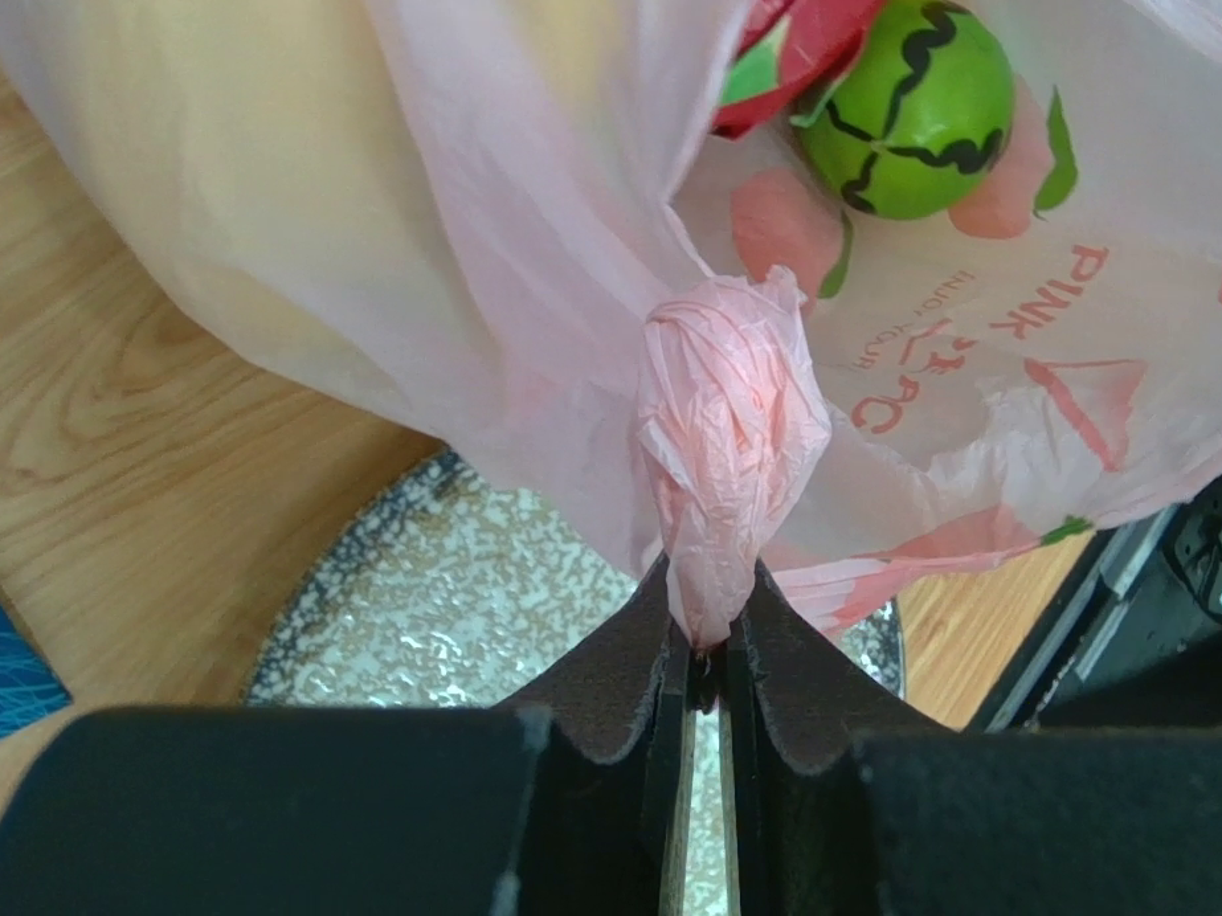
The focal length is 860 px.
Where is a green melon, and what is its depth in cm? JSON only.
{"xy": [928, 103], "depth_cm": 30.0}
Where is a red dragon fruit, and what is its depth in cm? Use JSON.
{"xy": [799, 32], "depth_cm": 25.9}
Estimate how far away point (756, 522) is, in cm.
11.6
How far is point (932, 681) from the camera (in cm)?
43.5
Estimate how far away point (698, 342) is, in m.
0.116
